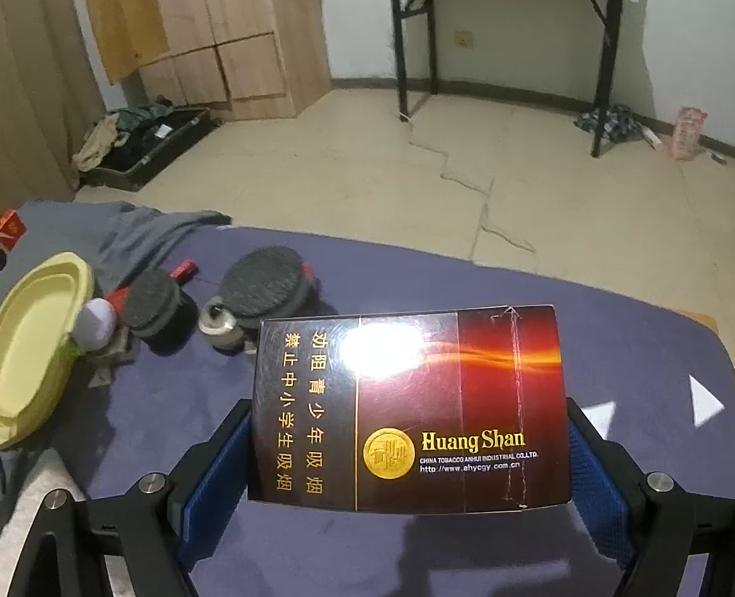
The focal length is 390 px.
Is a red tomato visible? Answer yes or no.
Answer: no
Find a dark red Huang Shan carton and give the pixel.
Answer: x=410, y=407
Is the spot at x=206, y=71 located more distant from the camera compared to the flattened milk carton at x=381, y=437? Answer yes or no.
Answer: I can't find the flattened milk carton in this picture.
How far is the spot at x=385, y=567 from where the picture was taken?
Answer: The spot at x=385, y=567 has a depth from the camera of 24.4cm.
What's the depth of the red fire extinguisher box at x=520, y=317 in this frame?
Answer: No red fire extinguisher box in view, so I can't say.
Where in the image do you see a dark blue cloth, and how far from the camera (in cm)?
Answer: x=306, y=570, 24.8cm
